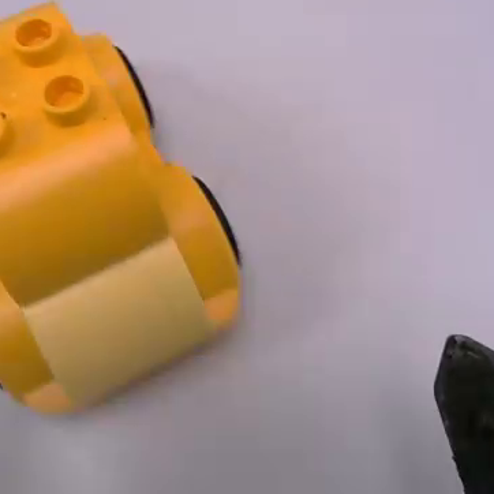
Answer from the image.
Which thirds line would the yellow block assembly have to cross the centre of the frame to reach: left or right?
Right.
With col = 1 - int(2 * x / width), which index would the yellow block assembly get, column 0 or column 1?
Column 1.
